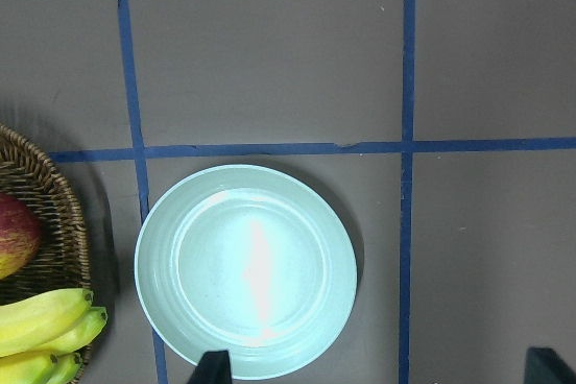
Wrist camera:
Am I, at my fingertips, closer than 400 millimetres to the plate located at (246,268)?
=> yes
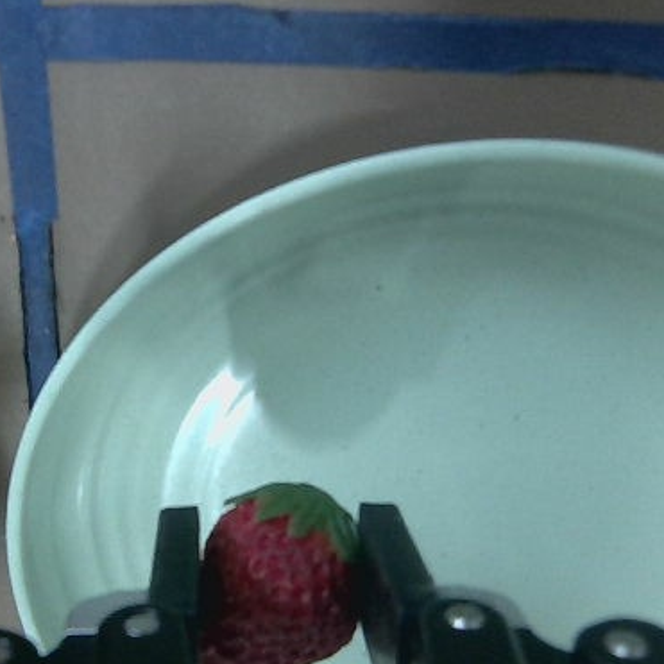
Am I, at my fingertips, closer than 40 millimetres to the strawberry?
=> yes
